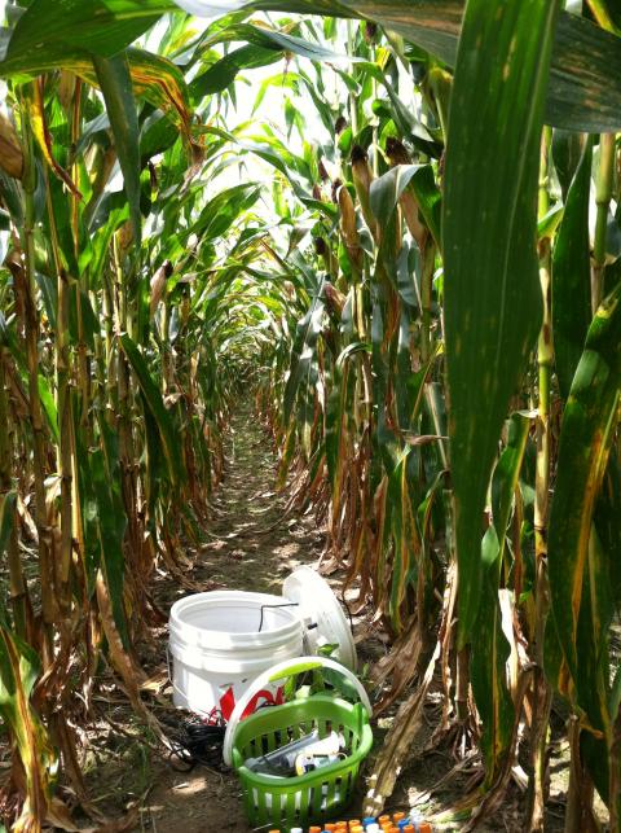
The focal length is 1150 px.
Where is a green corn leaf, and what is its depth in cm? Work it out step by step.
Location: (489, 610)
Edge pixels: (487, 781), (515, 413)
Size in the image = √((515 - 487)² + (781 - 413)²) = 369 px
Actual size ≈ 64.5 cm
Distance = focal length · actual size / size in the image = 1150 · 64.5 / 369 = 201.0 cm
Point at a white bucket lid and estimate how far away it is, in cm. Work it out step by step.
Location: (321, 613)
Edge pixels: (294, 570), (353, 669)
Size in the image = √((353 - 294)² + (669 - 570)²) = 115 px
Actual size ≈ 28.5 cm
Distance = focal length · actual size / size in the image = 1150 · 28.5 / 115 = 285.0 cm
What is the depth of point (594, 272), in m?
1.750
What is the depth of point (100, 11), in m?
1.577
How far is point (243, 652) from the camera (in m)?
2.659
